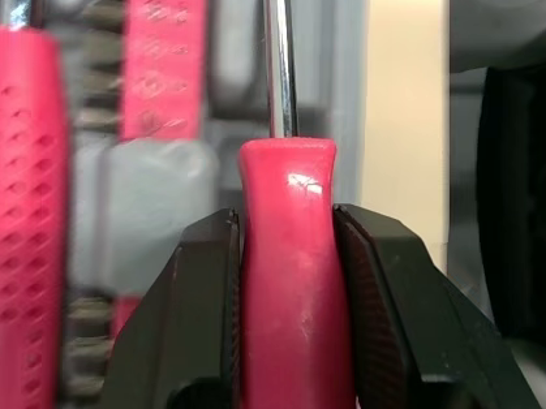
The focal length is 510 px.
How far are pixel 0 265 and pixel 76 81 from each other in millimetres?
40

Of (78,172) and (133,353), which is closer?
(133,353)

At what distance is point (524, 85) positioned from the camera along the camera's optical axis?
0.276 m

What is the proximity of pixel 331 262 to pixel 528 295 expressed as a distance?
0.240m

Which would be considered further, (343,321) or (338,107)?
(338,107)

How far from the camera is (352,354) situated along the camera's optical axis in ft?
0.273

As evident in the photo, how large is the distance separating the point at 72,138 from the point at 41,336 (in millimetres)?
40

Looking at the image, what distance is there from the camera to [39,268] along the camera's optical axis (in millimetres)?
98

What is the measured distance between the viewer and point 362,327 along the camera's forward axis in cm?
7.8

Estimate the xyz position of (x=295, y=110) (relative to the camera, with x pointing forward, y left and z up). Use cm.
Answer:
(10.3, -0.4, 1.9)

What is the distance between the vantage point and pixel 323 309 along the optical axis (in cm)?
8.3

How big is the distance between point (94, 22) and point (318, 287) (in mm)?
71

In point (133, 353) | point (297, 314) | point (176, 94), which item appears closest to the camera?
point (133, 353)

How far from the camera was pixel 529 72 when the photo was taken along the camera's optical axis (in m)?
0.273

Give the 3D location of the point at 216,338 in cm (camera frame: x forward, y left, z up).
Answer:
(6.2, 0.7, -1.6)

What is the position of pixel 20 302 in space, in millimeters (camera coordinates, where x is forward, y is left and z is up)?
(97, 49, -19)

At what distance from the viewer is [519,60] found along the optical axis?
0.268 metres

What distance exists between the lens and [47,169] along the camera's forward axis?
0.097 m

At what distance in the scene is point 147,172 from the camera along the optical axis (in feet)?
0.327

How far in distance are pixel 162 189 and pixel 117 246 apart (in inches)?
0.56

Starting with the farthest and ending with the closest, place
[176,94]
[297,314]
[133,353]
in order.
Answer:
[176,94] → [297,314] → [133,353]

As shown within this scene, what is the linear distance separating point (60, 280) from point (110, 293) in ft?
0.035

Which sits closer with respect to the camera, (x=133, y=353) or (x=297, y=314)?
(x=133, y=353)
